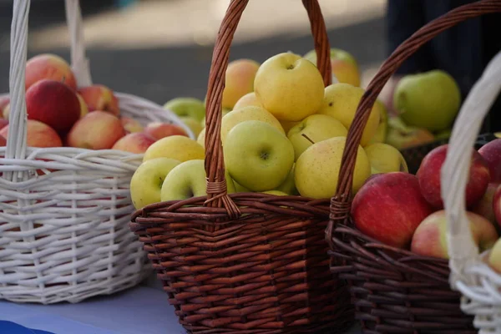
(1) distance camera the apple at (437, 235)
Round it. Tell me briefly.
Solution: Measured from the camera, the apple at (437, 235) is 91 centimeters away.
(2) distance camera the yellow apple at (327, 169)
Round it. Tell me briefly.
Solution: Measured from the camera, the yellow apple at (327, 169) is 105 centimeters away.
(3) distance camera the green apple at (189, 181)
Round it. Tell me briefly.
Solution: Measured from the camera, the green apple at (189, 181) is 107 centimeters away.
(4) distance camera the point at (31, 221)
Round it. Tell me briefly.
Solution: Measured from the camera, the point at (31, 221) is 117 centimeters away.
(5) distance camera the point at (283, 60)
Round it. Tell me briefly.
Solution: Measured from the camera, the point at (283, 60) is 118 centimeters away.
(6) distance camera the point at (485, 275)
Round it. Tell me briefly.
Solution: Measured from the camera, the point at (485, 275) is 83 centimeters away.
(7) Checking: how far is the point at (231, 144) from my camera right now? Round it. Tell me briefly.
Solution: From the viewpoint of this photo, the point at (231, 144) is 107 centimeters away.
